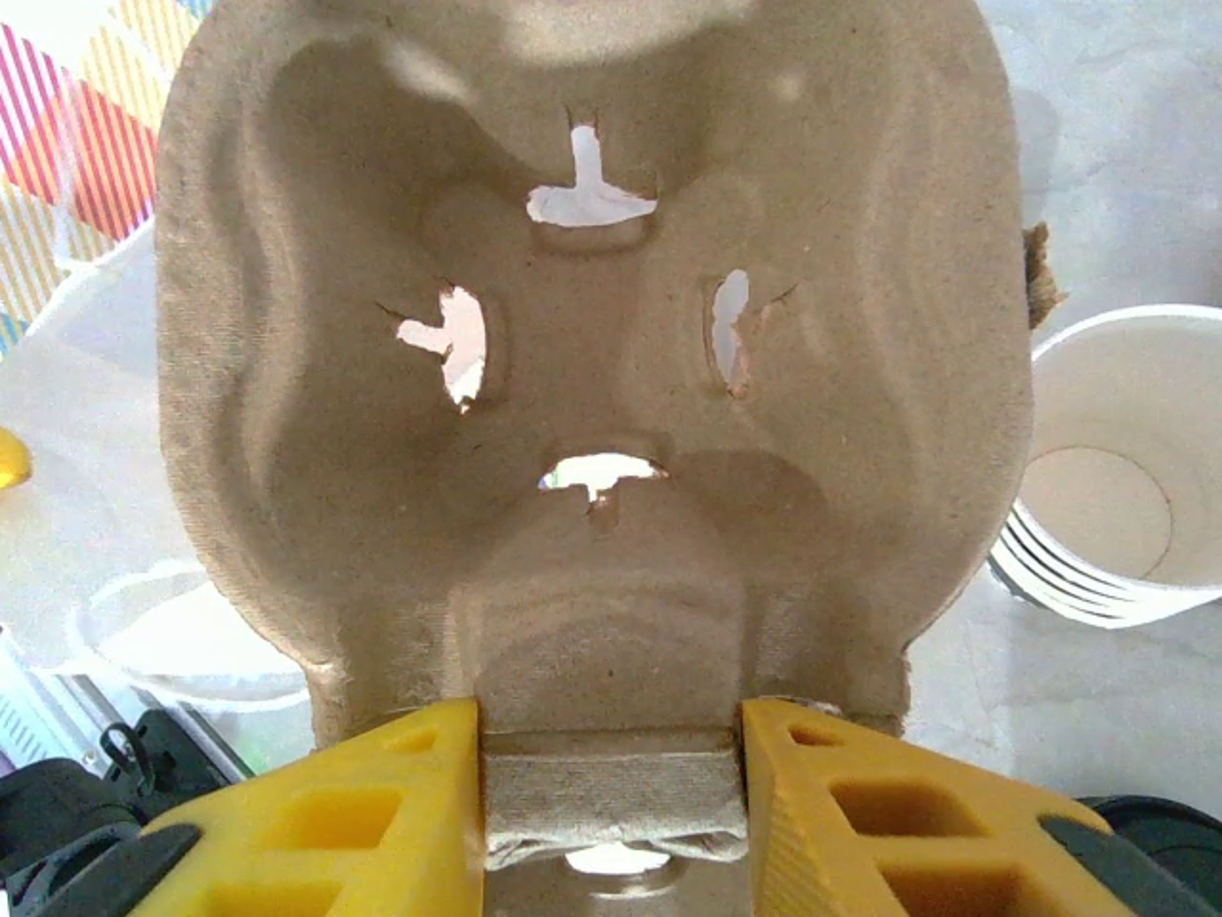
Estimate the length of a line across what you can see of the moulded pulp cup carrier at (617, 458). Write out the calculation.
Actual size ≈ 10.2 cm
Edge pixels: (167, 458), (1026, 458)
Size in the image = 1026 − 167 = 859 px
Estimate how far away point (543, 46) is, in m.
0.10
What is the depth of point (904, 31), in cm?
9.0
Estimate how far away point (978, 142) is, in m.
0.09
